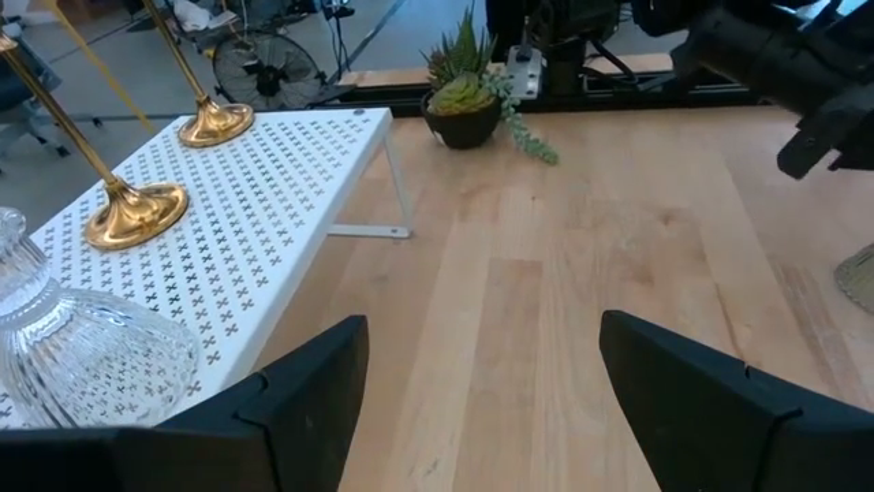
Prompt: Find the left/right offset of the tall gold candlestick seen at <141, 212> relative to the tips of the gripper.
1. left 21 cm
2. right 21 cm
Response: 1

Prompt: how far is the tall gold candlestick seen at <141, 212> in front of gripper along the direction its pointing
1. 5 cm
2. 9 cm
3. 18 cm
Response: 3

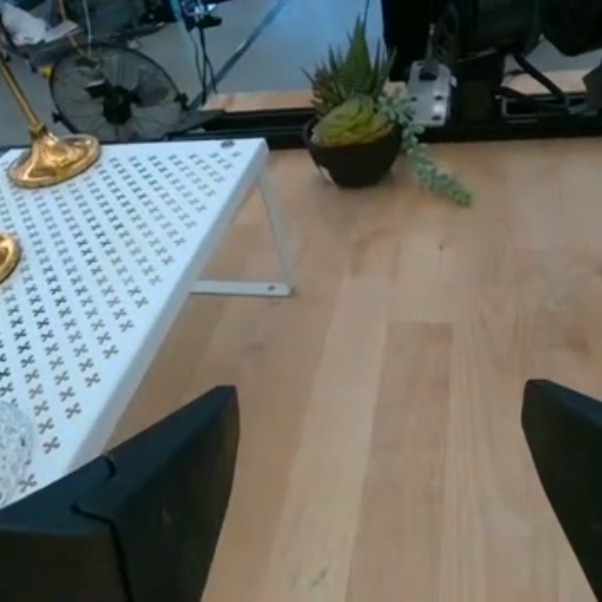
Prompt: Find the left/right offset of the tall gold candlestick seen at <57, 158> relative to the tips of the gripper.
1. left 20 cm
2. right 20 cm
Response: 1

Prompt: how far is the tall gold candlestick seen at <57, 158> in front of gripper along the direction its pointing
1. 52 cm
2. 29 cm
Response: 2

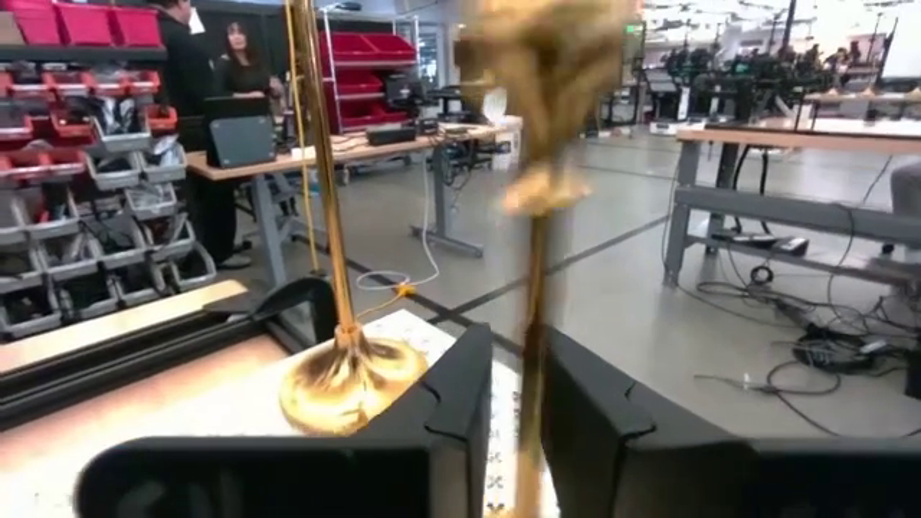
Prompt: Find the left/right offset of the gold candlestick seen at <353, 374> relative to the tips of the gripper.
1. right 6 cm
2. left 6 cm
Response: 2

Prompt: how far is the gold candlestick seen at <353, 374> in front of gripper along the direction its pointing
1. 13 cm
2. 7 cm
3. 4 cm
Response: 2

